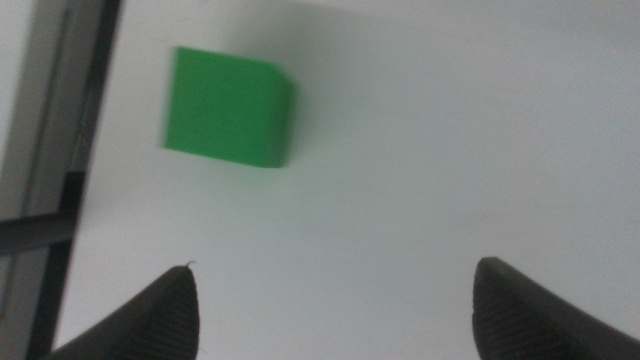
**What depth does the camera see the surface at (305, 150) at? [millimeters] No need to be exact. Format: JSON**
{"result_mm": 262}

**the depth at the surface at (544, 140)? [millimeters] No need to be exact. Format: JSON**
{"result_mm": 243}

**What's the length of the vector from the surface at (305, 150) to the surface at (638, 273)? [millimeters] No need to be exact. Format: JSON**
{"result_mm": 189}

**Can you estimate how far the surface at (595, 78) is from the surface at (544, 140)? [millimeters] No need to be exact. Format: JSON**
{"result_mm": 41}

**Compare the depth of the surface at (143, 133) and the surface at (638, 273). Which is farther? Format: JSON**
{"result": "surface at (143, 133)"}

**How far apart are the surface at (143, 133) and the surface at (271, 275) in real space, point to point? [millimeters] No need to be exact. Format: JSON**
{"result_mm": 116}

